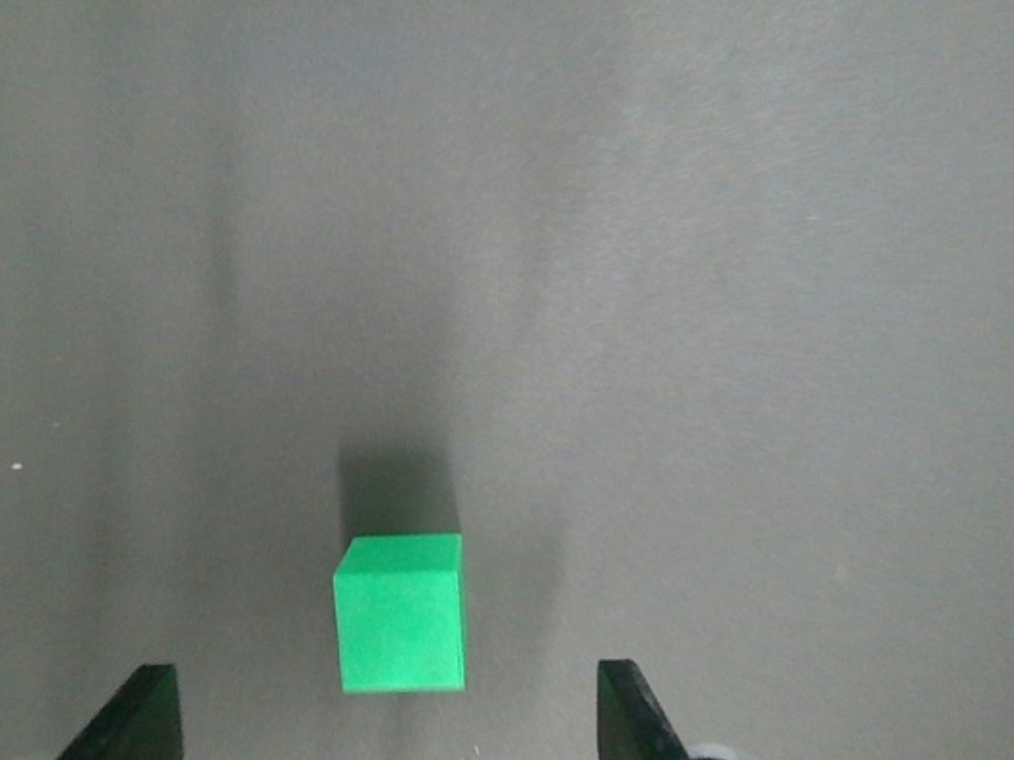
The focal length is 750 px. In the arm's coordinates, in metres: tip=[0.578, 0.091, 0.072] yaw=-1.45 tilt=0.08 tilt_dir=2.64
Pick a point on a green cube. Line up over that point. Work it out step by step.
Green cube: at (402, 611)
Spot straight below the gripper: (406, 641)
Offset right in the picture ≈ -0.001 m
Offset up in the picture ≈ 0.009 m
Picture right, in the arm's axes = (cos(yaw), sin(yaw)) = (cos(-1.45), sin(-1.45)) = (0.121, -0.993)
Picture up, in the arm's axes = (-sin(yaw), cos(yaw)) = (0.993, 0.121)
Move = offset right × picture right + offset up × picture up = -0.001 × (0.121, -0.993) + 0.009 × (0.993, 0.121) = (0.009, 0.002) m
Target = tip + move = (0.578, 0.091) + (0.009, 0.002) = (0.587, 0.093) m
Length of the move = √(0.009² + 0.002²) = 0.009 m
Lined up to begin with (within 0.02 m)? 0.009 < 0.02, so yes
